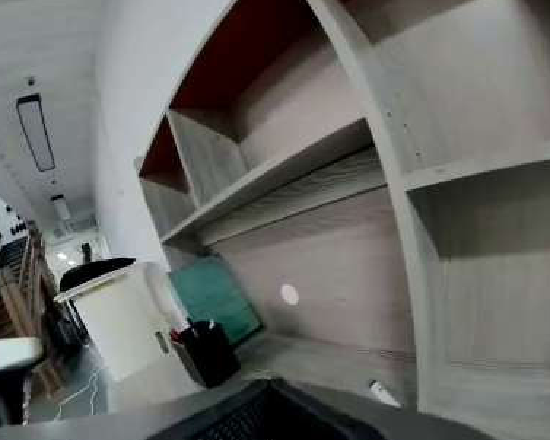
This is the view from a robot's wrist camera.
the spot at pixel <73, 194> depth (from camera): 309.9 cm
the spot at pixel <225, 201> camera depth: 34.8 cm
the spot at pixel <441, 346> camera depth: 20.8 cm
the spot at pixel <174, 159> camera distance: 60.4 cm
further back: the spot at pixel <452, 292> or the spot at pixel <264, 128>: the spot at pixel <264, 128>
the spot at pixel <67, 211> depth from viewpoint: 312.6 cm
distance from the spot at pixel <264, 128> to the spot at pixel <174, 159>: 32.3 cm
